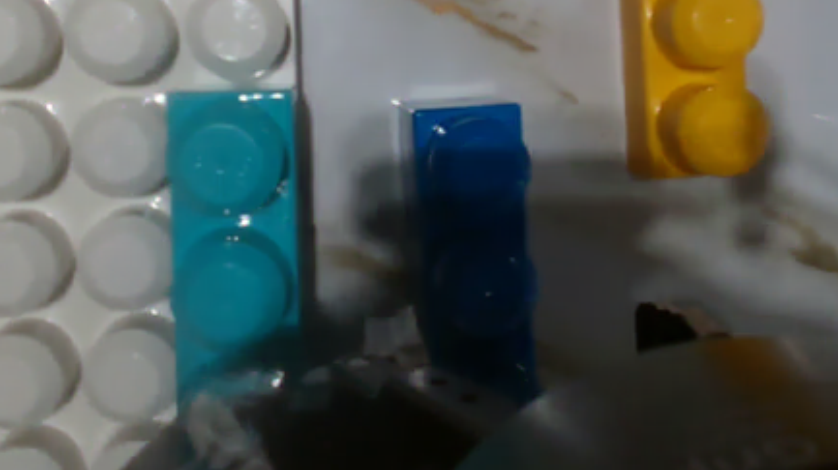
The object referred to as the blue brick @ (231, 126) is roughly 71 millimeters long.
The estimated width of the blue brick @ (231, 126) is 32 millimeters.
